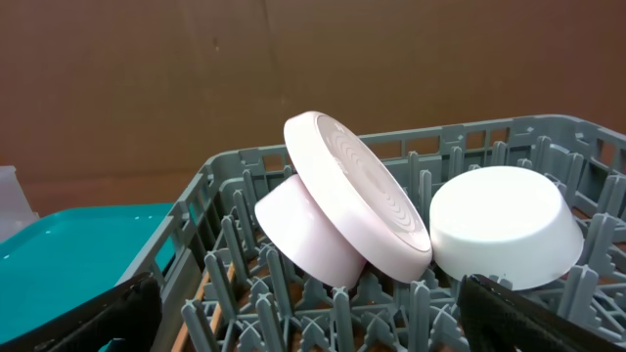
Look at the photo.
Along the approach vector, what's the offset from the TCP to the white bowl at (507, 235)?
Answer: roughly 119 mm
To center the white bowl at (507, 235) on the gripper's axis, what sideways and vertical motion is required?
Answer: right: 142 mm; down: 64 mm
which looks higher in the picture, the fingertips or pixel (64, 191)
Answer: pixel (64, 191)
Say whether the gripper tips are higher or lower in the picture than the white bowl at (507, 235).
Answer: lower
